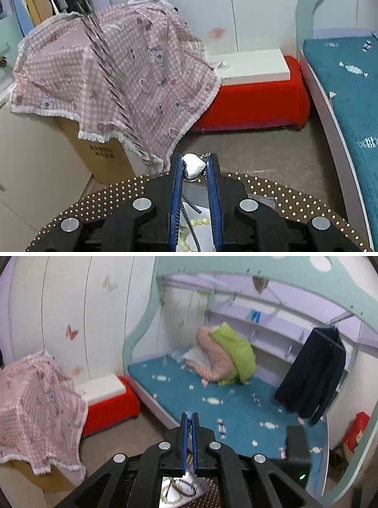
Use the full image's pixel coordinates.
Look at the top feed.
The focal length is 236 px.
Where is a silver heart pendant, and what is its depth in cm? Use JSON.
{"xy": [193, 165], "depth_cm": 12.6}
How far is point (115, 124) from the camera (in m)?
0.818
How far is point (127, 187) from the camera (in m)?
0.373
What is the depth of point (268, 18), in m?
1.280
